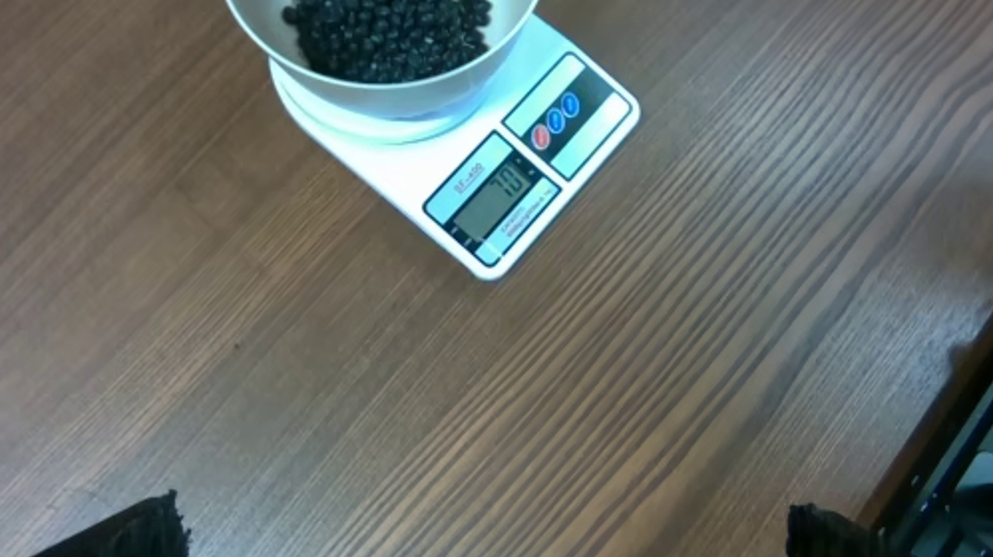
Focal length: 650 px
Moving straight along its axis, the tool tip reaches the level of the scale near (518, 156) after 32 cm.
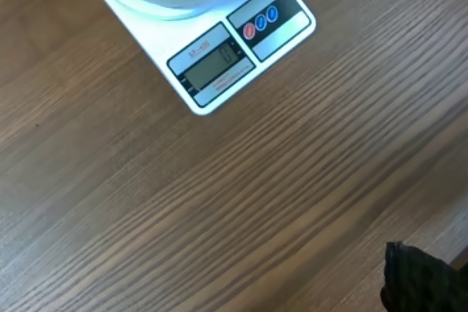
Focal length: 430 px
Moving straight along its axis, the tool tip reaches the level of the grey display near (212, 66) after 31 cm.
